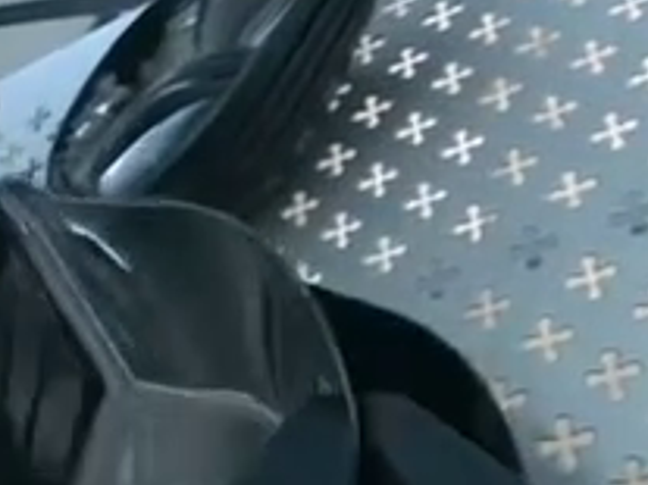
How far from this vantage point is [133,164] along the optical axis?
184 millimetres

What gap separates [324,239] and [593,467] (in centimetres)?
6.2

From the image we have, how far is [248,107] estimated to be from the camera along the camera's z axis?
0.589 ft

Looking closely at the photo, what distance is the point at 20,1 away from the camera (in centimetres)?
234.4

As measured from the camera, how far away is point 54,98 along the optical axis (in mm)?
235

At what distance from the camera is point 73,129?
20.3 cm

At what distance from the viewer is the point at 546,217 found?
0.151m

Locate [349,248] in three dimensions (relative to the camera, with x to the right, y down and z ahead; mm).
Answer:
(4, 1, 167)

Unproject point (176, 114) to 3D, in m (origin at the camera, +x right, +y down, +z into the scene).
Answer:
(-0.027, -0.023, 0.184)

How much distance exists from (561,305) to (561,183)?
21 millimetres

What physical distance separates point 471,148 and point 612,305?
0.038 meters

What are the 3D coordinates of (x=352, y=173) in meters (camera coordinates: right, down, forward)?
(0.004, -0.012, 0.176)

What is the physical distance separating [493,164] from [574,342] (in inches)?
1.37

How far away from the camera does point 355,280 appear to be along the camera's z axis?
0.535ft

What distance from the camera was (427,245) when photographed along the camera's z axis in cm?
15.9

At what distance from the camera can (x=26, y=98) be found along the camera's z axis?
0.793 feet
